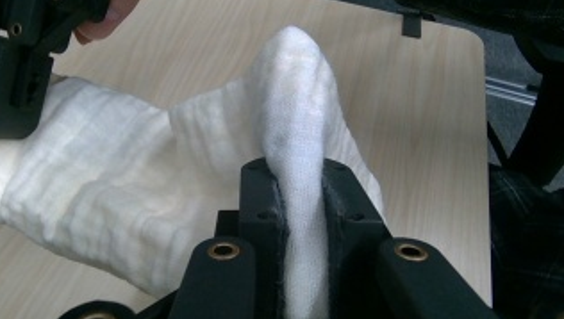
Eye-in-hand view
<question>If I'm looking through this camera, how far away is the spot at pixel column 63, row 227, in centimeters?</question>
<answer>12.9 cm</answer>
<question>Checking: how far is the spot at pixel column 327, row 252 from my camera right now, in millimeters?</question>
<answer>87 mm</answer>
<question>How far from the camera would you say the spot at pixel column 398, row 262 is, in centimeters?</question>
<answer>6.8 cm</answer>
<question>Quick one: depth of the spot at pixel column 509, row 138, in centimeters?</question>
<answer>132.6 cm</answer>
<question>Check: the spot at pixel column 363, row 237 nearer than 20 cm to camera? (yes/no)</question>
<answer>yes</answer>
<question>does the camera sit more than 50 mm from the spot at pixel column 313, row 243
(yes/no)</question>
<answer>yes</answer>
